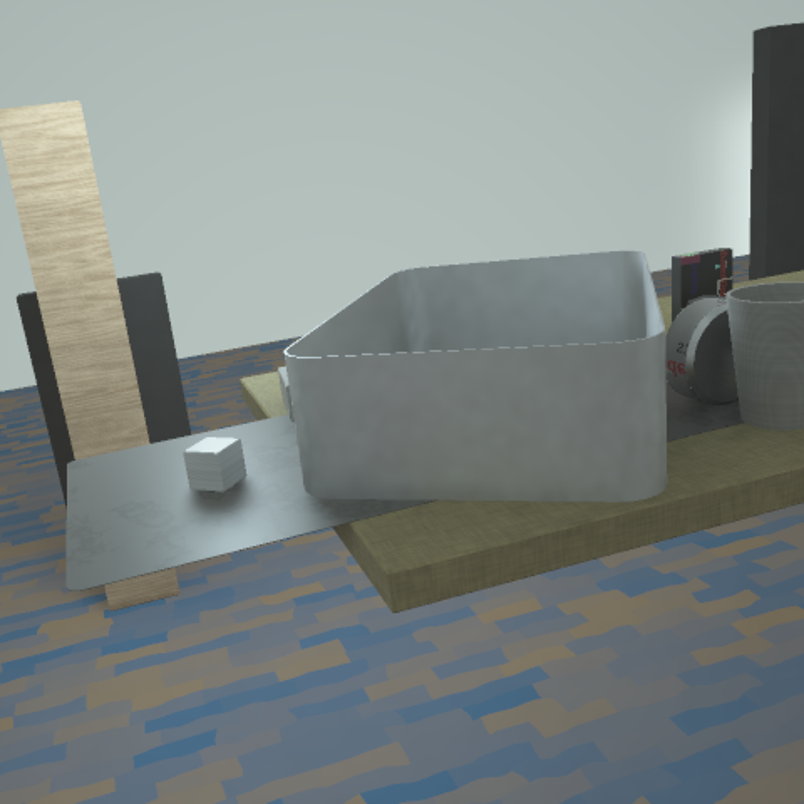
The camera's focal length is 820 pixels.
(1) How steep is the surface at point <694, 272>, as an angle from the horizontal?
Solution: 90°
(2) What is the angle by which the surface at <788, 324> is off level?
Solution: 83°
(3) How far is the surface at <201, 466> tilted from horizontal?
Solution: 90°
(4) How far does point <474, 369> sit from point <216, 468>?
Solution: 0.22 m
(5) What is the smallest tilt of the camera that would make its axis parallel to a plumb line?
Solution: 73°
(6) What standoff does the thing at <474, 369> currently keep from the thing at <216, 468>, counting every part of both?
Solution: 0.05 m
